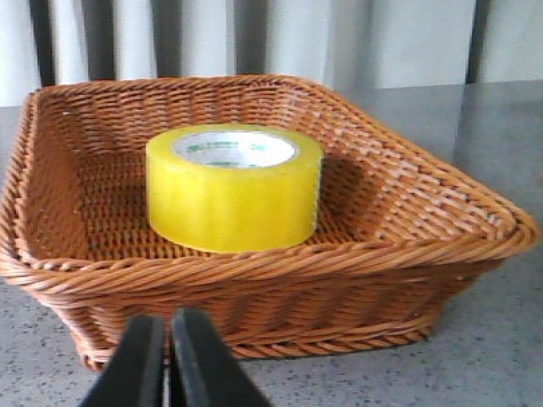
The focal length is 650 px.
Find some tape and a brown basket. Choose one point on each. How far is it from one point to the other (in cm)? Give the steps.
Tape: pixel (230, 188), depth ≈ 36.5 cm
Brown basket: pixel (409, 230), depth ≈ 36.4 cm
Offset across the image ≈ 10.2 cm
Depth offset = 36.5 - 36.4 = 0.1 cm
Distance = sqrt(offset across the image^2 + depth offset^2) = sqrt(10.2^2 + 0.1^2) = 10.2 cm
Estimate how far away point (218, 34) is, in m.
0.756
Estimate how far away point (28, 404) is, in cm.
28.6
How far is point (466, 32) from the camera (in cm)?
79.7
